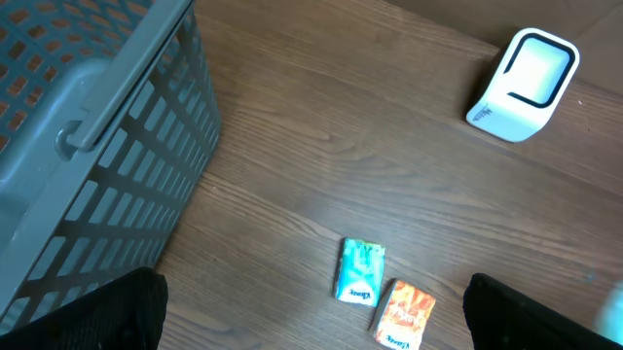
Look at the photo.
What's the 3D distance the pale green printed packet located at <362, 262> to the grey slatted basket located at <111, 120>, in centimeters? about 31.0 centimeters
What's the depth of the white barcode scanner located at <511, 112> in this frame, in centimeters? about 41.1 centimeters
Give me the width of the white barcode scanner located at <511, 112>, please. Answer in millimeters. about 88 millimeters
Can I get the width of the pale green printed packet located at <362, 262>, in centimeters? about 5.3 centimeters
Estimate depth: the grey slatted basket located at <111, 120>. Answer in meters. about 0.162 meters
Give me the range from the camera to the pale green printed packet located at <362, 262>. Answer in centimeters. about 38.7 centimeters
